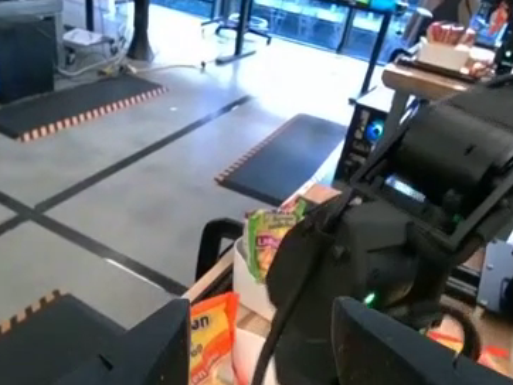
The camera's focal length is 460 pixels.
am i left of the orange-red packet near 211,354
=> no
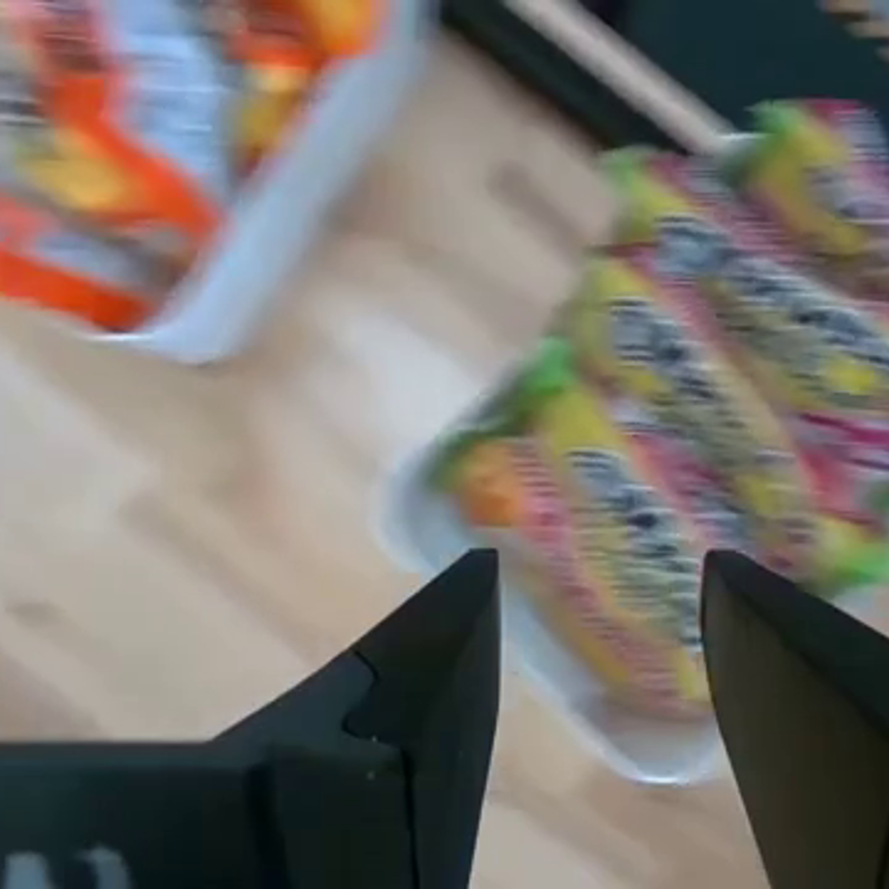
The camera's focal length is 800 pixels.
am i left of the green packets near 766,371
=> yes
